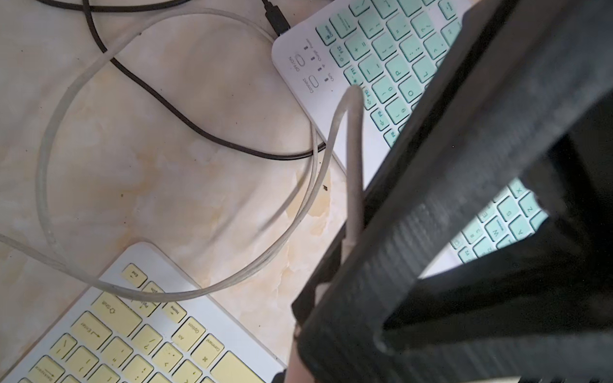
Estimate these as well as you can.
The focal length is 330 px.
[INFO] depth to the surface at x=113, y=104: 229mm
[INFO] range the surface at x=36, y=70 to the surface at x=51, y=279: 124mm
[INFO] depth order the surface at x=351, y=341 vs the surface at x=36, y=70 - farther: The surface at x=36, y=70
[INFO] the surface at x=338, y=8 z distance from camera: 235mm
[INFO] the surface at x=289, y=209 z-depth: 234mm
